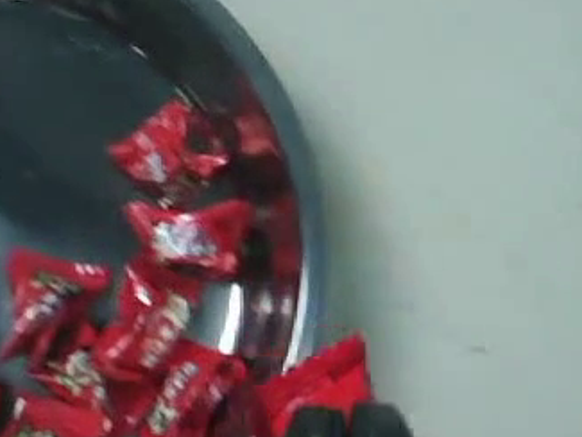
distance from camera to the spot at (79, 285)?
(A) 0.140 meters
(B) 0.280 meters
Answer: (B) 0.280 meters
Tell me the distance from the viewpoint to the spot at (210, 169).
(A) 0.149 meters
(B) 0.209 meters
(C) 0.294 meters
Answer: (C) 0.294 meters
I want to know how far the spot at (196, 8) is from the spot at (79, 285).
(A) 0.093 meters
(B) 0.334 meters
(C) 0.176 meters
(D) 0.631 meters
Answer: (A) 0.093 meters
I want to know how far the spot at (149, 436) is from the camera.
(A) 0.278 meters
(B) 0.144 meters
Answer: (A) 0.278 meters
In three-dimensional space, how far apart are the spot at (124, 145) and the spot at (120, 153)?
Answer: 0.003 meters
